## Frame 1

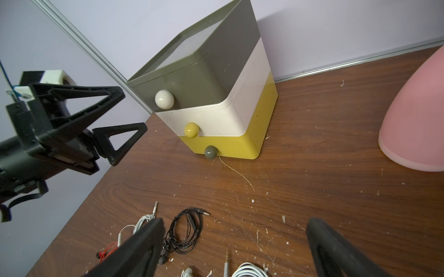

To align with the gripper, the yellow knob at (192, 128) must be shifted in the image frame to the right.
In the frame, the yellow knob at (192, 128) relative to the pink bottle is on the left.
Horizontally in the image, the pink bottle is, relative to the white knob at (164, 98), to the right.
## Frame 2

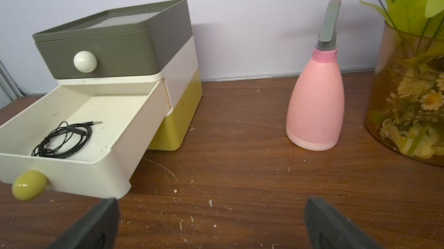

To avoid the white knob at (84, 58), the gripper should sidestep right.
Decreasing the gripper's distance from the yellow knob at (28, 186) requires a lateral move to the left.
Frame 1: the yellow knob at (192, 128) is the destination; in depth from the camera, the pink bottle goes farther
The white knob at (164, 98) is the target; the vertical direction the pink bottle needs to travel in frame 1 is up.
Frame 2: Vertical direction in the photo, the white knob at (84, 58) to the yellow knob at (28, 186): down.
